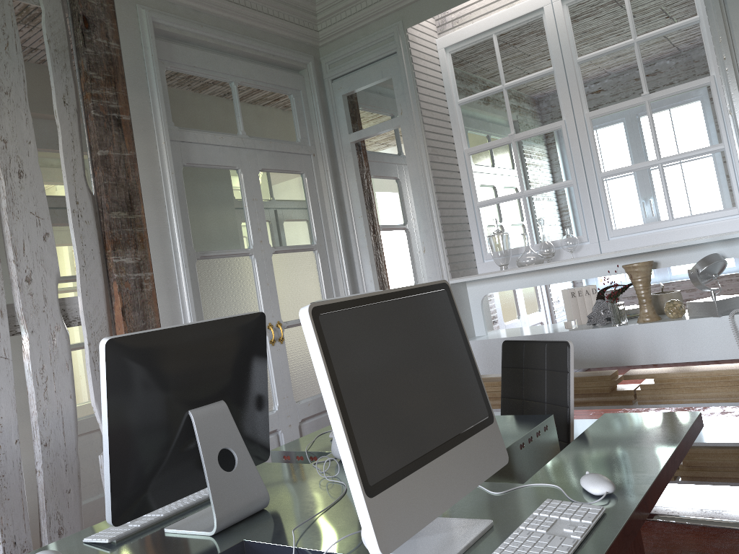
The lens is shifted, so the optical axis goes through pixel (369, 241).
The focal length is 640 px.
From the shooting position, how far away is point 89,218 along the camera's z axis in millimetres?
2648

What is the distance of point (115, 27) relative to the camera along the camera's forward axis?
2870 millimetres

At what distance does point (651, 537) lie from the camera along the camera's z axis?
106 inches

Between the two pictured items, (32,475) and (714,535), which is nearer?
(714,535)

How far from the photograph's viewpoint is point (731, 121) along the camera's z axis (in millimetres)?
2714

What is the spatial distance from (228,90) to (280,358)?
1458 millimetres

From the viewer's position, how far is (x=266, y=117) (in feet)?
11.9

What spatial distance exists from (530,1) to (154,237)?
7.82 feet

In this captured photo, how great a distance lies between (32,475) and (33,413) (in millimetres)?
1599

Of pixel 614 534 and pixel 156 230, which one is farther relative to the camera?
pixel 156 230

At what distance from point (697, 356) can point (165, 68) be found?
111 inches

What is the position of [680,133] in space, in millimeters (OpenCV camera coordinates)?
(1540, -535, 3159)

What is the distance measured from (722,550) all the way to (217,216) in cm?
262

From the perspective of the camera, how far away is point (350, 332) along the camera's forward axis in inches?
44.5

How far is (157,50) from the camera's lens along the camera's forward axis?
307cm

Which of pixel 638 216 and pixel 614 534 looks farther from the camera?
pixel 638 216

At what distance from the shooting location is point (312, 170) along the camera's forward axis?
3.85 metres

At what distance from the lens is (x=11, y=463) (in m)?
2.25

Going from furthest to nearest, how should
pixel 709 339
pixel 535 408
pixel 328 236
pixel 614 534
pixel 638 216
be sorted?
pixel 328 236, pixel 638 216, pixel 709 339, pixel 535 408, pixel 614 534

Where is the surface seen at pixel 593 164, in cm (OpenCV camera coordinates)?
(119, -41, 340)

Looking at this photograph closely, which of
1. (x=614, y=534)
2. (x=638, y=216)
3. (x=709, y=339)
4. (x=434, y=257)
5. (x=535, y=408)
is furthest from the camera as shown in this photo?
(x=434, y=257)

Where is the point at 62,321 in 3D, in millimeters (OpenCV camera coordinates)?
(-1193, 311, 2482)

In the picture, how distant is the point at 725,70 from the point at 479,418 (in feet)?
7.11
